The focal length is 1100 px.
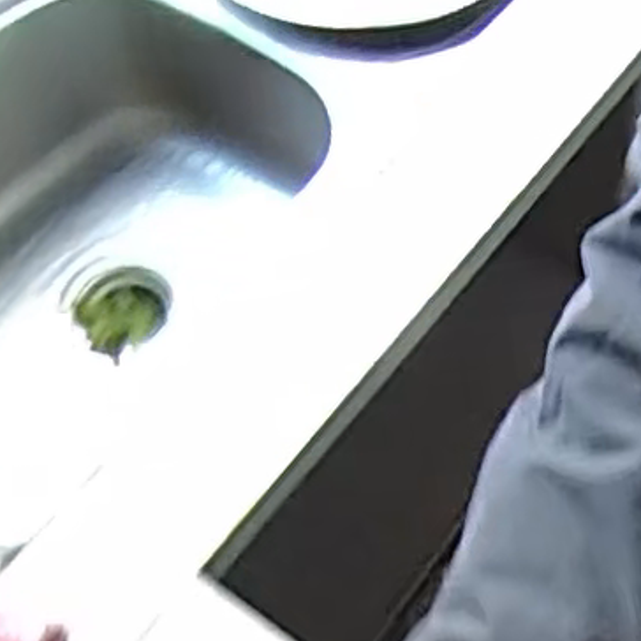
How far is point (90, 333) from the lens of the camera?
3.171 feet

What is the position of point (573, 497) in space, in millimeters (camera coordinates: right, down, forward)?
(84, 59, 366)

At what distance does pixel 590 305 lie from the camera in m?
0.384

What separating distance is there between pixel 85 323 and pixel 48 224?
95 mm

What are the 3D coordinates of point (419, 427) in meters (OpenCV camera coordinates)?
(0.082, 0.085, 0.900)

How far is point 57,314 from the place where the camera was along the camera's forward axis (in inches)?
39.06

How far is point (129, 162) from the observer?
3.337ft

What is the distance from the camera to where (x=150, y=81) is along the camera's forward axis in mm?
979

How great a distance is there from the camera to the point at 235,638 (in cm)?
61.4

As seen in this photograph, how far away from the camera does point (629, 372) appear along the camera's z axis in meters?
0.373

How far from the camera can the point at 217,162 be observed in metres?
1.033

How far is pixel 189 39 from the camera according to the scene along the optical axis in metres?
0.939

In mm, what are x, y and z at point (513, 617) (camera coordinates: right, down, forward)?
(63, 94, 360)
